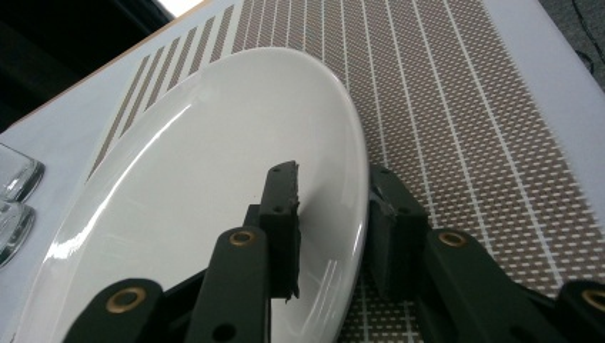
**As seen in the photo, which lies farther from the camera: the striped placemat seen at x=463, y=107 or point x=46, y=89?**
point x=46, y=89

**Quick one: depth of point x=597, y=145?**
90 mm

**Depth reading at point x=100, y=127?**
294 mm

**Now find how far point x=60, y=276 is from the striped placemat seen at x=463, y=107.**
232 mm

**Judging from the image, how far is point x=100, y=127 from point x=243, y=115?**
194 mm

